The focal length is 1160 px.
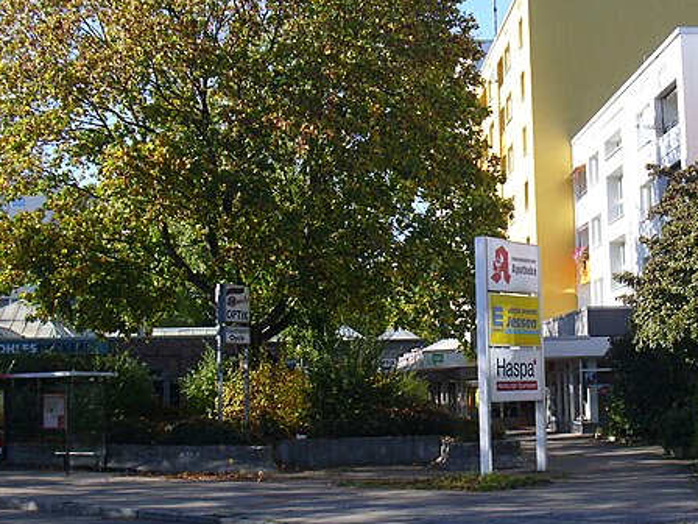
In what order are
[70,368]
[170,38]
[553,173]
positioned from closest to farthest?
1. [170,38]
2. [70,368]
3. [553,173]

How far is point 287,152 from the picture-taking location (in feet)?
77.9

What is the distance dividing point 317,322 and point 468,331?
354cm

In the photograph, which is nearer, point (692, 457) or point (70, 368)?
point (692, 457)

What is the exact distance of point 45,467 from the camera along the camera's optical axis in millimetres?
26060

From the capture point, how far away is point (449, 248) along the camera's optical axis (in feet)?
82.6

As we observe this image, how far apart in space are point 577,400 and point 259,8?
2319cm

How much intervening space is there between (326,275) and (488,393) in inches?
195

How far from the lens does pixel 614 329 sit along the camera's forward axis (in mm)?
37957

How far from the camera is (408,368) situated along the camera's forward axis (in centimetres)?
3315

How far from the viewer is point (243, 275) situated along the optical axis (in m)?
25.0

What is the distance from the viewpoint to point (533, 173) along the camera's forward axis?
165 ft

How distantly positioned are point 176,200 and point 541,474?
867cm

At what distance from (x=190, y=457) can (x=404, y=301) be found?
6.12 m

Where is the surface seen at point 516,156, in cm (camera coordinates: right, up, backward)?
(796, 500, -5475)

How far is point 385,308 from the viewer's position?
85.0 ft

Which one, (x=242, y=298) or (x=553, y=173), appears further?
(x=553, y=173)

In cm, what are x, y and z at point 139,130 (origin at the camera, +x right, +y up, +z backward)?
(-432, 273, -2440)

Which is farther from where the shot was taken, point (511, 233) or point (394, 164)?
point (511, 233)

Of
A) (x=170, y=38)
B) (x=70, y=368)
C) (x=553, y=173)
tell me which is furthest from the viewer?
(x=553, y=173)

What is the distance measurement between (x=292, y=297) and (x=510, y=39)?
32704mm

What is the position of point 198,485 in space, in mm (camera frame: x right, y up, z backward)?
(-2697, -4031, -21317)

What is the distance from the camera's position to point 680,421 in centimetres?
2360
